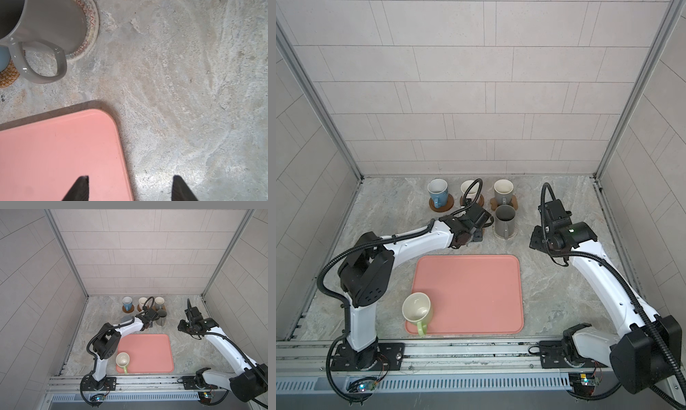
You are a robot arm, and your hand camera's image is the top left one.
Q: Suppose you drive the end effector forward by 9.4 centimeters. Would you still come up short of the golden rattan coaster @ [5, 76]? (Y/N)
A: Y.
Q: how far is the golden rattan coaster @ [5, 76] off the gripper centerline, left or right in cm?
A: 20.1 to the left
